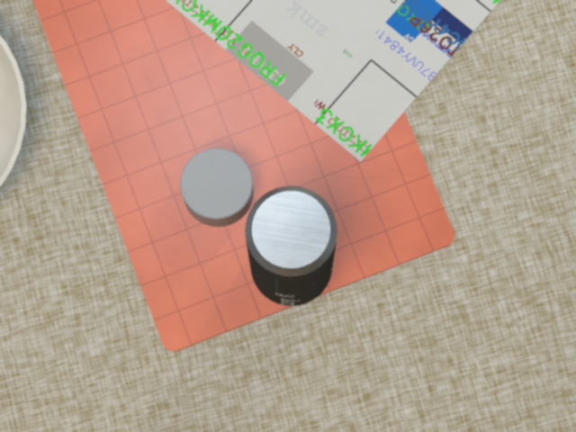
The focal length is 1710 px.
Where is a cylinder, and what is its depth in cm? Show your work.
Position in the image: (217, 187)
Edges: (208, 150), (226, 225)
Size in pixels = sqrt((226 - 208)^2 + (225 - 150)^2) = 77 px
Real size: about 5.0 cm
Distance from the camera = focal length * real size / size in pixels = 1710 * 5.0 / 77 = 111.0 cm
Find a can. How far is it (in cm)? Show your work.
Position in the image: (291, 245)
Edges: (247, 245), (335, 245)
Size in pixels = 335 - 247 = 88 px
Real size: about 5.1 cm
Distance from the camera = focal length * real size / size in pixels = 1710 * 5.1 / 88 = 99.1 cm
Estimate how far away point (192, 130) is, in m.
1.129
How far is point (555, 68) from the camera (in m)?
1.139
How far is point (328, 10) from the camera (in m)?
1.144
